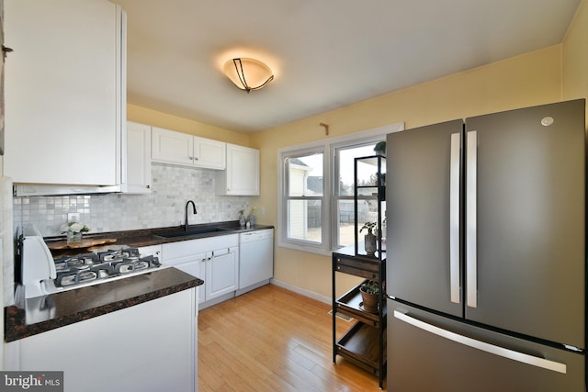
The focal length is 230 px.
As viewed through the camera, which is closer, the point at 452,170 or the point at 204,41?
the point at 452,170

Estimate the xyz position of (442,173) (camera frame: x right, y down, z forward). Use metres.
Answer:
(0.84, -0.13, 1.31)

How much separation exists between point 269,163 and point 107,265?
2611mm

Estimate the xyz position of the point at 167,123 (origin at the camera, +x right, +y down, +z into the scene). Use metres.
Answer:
(-1.63, -0.94, 2.99)

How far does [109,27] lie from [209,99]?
146cm

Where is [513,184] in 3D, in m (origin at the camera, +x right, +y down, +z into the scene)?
(1.06, -0.06, 1.11)

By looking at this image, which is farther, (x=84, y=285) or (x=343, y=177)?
(x=343, y=177)

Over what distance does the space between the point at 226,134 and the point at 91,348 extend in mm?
3173

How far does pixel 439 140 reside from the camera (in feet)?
4.34

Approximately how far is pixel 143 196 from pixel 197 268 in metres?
1.10

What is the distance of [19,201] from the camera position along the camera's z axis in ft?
6.57

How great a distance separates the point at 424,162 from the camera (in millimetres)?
1373

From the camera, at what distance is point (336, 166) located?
293 centimetres

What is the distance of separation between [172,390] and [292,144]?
2820 millimetres

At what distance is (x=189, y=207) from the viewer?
3227mm

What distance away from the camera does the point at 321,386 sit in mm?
1656

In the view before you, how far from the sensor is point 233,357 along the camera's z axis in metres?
1.95

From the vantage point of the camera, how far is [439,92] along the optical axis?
209 centimetres

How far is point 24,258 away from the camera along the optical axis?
3.31 feet

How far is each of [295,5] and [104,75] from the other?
105 cm

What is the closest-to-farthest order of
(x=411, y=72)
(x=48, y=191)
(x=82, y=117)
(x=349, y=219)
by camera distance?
(x=82, y=117) < (x=48, y=191) < (x=411, y=72) < (x=349, y=219)

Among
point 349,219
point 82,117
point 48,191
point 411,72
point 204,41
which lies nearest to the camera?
point 82,117

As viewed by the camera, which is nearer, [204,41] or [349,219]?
[204,41]
